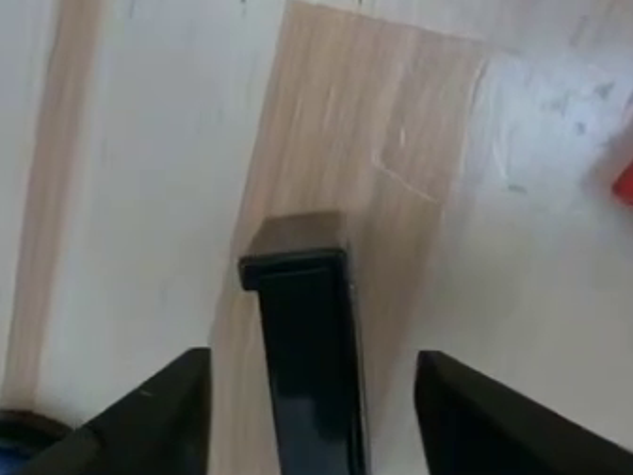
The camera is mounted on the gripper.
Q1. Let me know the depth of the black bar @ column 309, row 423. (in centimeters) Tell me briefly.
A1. Roughly 8.6 cm from the viewpoint.

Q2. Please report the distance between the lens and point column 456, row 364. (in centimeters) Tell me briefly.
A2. 10.0 cm.

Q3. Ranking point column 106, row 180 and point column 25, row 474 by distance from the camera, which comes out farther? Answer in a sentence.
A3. The more distant is point column 106, row 180.

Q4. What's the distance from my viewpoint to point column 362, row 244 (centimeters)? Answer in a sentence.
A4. It's roughly 11.7 cm from the lens.

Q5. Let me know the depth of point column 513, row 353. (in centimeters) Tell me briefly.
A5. Around 12.1 cm.

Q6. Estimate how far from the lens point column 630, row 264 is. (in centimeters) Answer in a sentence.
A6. Point column 630, row 264 sits about 11.7 cm away.

